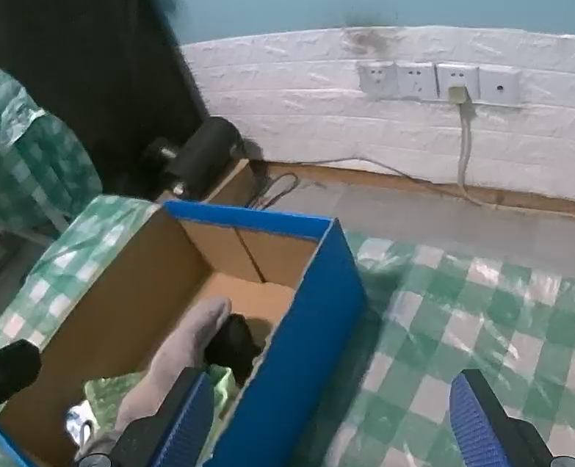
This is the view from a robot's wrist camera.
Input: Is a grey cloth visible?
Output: Yes
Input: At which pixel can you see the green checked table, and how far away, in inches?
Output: x=535, y=391, 12.8 inches
